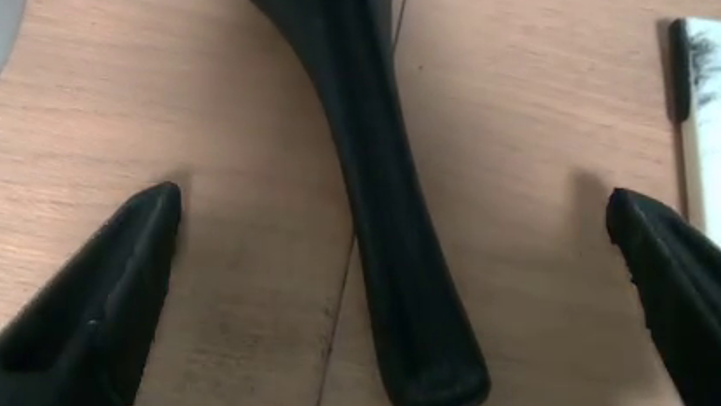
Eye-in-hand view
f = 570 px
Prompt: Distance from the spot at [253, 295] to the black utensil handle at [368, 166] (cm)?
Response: ~4.1 centimetres

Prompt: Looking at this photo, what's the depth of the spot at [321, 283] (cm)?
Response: About 13.8 centimetres.

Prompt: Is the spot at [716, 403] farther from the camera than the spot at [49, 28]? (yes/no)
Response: No.

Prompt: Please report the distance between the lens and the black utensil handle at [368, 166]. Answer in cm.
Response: I'd say 13.2 centimetres.

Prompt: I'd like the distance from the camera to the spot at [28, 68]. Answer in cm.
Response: It's 14.8 centimetres away.

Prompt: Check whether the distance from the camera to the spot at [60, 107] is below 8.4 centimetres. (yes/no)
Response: No.

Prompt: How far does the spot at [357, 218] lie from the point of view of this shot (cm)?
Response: 13.2 centimetres, roughly.

